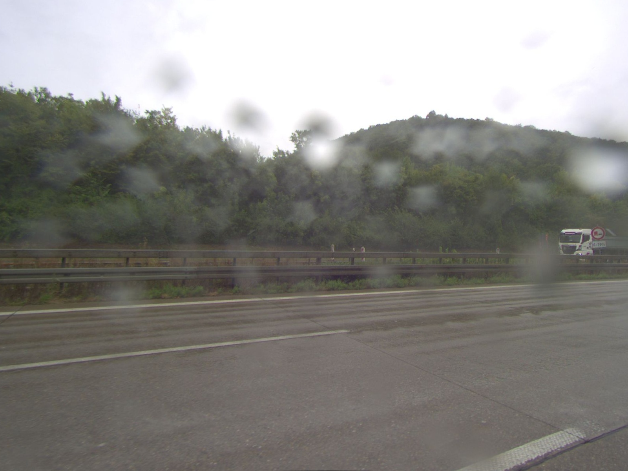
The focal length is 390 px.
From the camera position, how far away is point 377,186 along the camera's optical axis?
152 ft

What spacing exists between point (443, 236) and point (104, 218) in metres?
35.5

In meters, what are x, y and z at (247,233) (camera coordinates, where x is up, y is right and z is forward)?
(0.19, -6.20, 36.55)

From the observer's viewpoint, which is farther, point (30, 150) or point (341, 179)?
point (341, 179)

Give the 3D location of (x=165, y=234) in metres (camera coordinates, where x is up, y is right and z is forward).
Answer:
(0.10, -12.55, 33.18)

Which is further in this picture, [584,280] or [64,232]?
[64,232]

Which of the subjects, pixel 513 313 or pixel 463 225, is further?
pixel 463 225

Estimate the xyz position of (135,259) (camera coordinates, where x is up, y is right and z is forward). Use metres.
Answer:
(-0.64, -4.93, 10.89)

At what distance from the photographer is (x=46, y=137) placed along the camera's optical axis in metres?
32.3

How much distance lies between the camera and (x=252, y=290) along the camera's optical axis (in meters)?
10.6

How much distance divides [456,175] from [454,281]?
141 ft

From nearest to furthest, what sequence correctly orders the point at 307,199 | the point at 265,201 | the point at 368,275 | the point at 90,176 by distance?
the point at 368,275 → the point at 90,176 → the point at 265,201 → the point at 307,199

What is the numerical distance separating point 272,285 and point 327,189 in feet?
113

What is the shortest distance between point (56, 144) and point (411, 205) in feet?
124

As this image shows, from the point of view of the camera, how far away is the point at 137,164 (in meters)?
35.4

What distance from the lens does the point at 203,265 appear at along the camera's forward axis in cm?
1104

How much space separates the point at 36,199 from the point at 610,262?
128 feet

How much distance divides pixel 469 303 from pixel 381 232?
113ft

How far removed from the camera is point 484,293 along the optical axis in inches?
444

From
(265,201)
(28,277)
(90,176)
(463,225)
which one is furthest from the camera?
(463,225)

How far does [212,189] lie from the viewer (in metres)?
37.9

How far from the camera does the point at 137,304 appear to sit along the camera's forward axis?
9273 mm

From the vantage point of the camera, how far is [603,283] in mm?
21096
